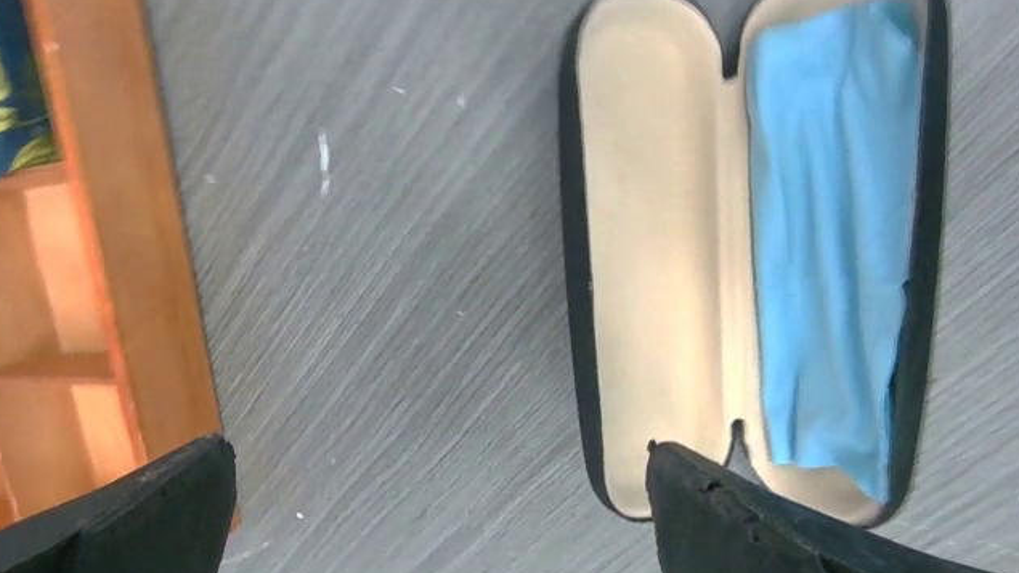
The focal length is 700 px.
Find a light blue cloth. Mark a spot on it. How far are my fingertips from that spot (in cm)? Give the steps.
Where the fingertips would meet: pixel (439, 450), depth ≈ 14.9 cm
Light blue cloth: pixel (835, 77), depth ≈ 18.7 cm
Ahead = object depth − fingertip depth = 18.7 − 14.9 = 3.8 cm
Right of the fingertips ≈ 10.7 cm
Down from the fingertips ≈ -9.7 cm
Distance = √(ahead² + right² + down²) = √(3.8² + 10.7² + (-9.7)²) = 14.9 cm
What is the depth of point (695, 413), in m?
0.24
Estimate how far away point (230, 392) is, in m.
0.32
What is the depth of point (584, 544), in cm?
27.6
